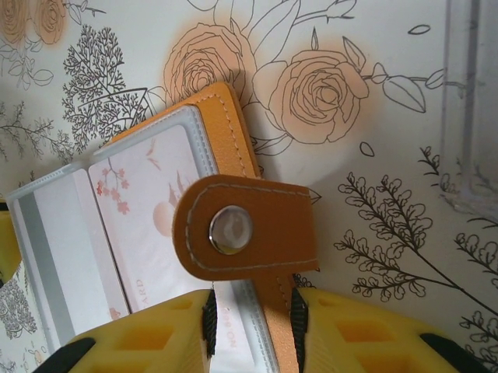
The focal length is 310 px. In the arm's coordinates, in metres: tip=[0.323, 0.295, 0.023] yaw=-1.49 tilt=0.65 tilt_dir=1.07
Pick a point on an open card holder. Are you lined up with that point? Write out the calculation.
Open card holder: pixel (272, 225)
Where the gripper would land if lowered straight down: (264, 294)
Offset right in the picture ≈ 0.013 m
Offset up in the picture ≈ 0.029 m
Picture right, in the arm's axes = (cos(yaw), sin(yaw)) = (cos(-1.49), sin(-1.49)) = (0.081, -0.997)
Picture up, in the arm's axes = (-sin(yaw), cos(yaw)) = (0.997, 0.081)
Move = offset right × picture right + offset up × picture up = 0.013 × (0.081, -0.997) + 0.029 × (0.997, 0.081) = (0.030, -0.011) m
Target = tip + move = (0.323, 0.295) + (0.030, -0.011) = (0.353, 0.284) m
Distance to move = √(0.030² + (-0.011)²) = 0.032 m
Lined up (within 0.02 m)? 0.032 ≥ 0.02, so no
